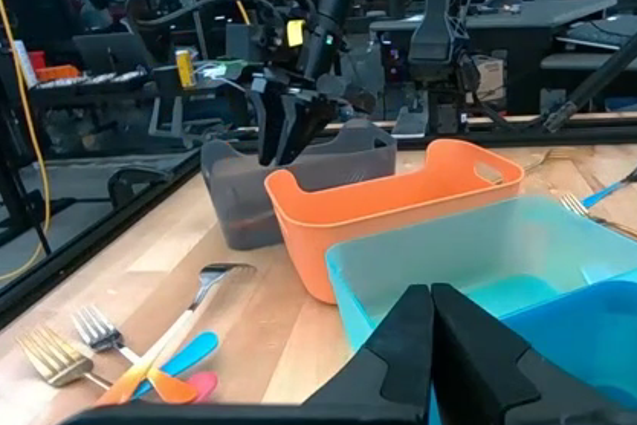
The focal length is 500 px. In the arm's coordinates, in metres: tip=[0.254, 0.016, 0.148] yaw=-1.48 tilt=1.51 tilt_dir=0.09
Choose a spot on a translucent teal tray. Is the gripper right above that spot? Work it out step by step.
Translucent teal tray: pixel (517, 251)
Where the gripper would land: below the picture
Error right in the picture ~ 0.096 m
Error up in the picture ~ 0.269 m
Picture right, in the arm's axes = (cos(yaw), sin(yaw)) = (cos(-1.48), sin(-1.48)) = (0.091, -0.996)
Picture up, in the arm's axes = (-sin(yaw), cos(yaw)) = (0.996, 0.091)
Move = error right * picture right + error up * picture up = 0.096 * (0.091, -0.996) + 0.269 * (0.996, 0.091) = (0.277, -0.071) m
Target = tip + move = (0.254, 0.016) + (0.277, -0.071) = (0.531, -0.055) m
Distance to move = sqrt(0.277**2 + (-0.071)**2) = 0.286 m
Lined up (within 0.02 m)? 0.286 >= 0.02, so no
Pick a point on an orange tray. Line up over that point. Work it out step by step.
Orange tray: pixel (417, 190)
Where the gripper would land: below the picture
Error right in the picture ~ 0.023 m
Error up in the picture ~ 0.385 m
Picture right, in the arm's axes = (cos(yaw), sin(yaw)) = (cos(-1.48), sin(-1.48)) = (0.091, -0.996)
Picture up, in the arm's axes = (-sin(yaw), cos(yaw)) = (0.996, 0.091)
Move = error right * picture right + error up * picture up = 0.023 * (0.091, -0.996) + 0.385 * (0.996, 0.091) = (0.386, 0.012) m
Target = tip + move = (0.254, 0.016) + (0.386, 0.012) = (0.640, 0.028) m
Distance to move = sqrt(0.386**2 + 0.012**2) = 0.386 m
Lined up before the move (within 0.02 m)? 0.386 >= 0.02, so no
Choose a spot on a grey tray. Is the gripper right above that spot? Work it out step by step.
Grey tray: pixel (350, 159)
Where the gripper would land: below the picture
Error right in the picture ~ -0.043 m
Error up in the picture ~ 0.377 m
Picture right, in the arm's axes = (cos(yaw), sin(yaw)) = (cos(-1.48), sin(-1.48)) = (0.091, -0.996)
Picture up, in the arm's axes = (-sin(yaw), cos(yaw)) = (0.996, 0.091)
Move = error right * picture right + error up * picture up = -0.043 * (0.091, -0.996) + 0.377 * (0.996, 0.091) = (0.372, 0.077) m
Target = tip + move = (0.254, 0.016) + (0.372, 0.077) = (0.626, 0.093) m
Distance to move = sqrt(0.372**2 + 0.077**2) = 0.380 m
Lined up (within 0.02 m)? 0.380 >= 0.02, so no
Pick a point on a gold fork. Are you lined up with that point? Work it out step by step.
Gold fork: pixel (61, 364)
Where the gripper would land: below the picture
Error right in the picture ~ -0.240 m
Error up in the picture ~ 0.178 m
Picture right, in the arm's axes = (cos(yaw), sin(yaw)) = (cos(-1.48), sin(-1.48)) = (0.091, -0.996)
Picture up, in the arm's axes = (-sin(yaw), cos(yaw)) = (0.996, 0.091)
Move = error right * picture right + error up * picture up = -0.240 * (0.091, -0.996) + 0.178 * (0.996, 0.091) = (0.155, 0.255) m
Target = tip + move = (0.254, 0.016) + (0.155, 0.255) = (0.409, 0.271) m
Distance to move = sqrt(0.155**2 + 0.255**2) = 0.298 m
Lined up (within 0.02 m)? 0.298 >= 0.02, so no
